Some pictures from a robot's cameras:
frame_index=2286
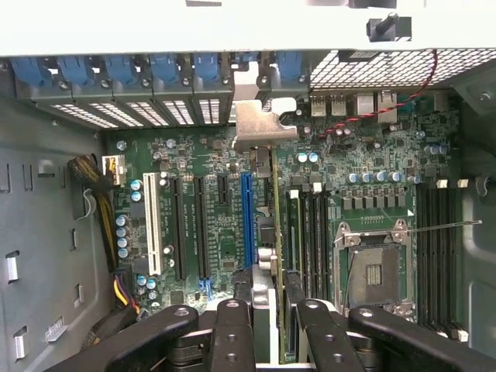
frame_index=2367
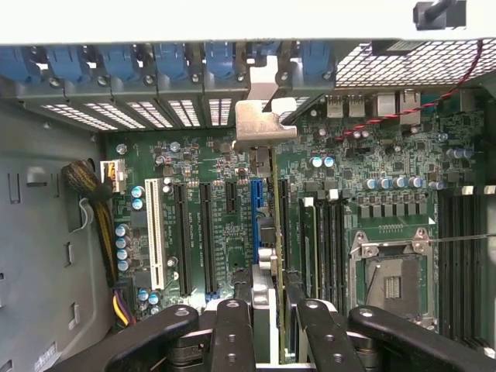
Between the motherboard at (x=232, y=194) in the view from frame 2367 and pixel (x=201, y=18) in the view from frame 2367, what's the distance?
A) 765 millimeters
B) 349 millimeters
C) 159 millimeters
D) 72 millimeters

C

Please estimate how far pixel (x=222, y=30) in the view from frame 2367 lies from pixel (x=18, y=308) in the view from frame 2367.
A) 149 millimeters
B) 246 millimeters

A

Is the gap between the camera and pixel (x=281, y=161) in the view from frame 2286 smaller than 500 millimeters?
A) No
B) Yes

B

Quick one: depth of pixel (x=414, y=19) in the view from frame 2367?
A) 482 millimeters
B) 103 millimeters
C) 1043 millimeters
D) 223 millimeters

B

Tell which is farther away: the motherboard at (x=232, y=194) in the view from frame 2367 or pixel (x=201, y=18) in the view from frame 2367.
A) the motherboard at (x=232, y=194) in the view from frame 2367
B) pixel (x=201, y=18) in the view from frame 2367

A

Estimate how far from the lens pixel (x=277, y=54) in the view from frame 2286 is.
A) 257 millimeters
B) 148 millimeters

B

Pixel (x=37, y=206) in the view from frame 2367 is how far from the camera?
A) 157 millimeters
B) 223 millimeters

A

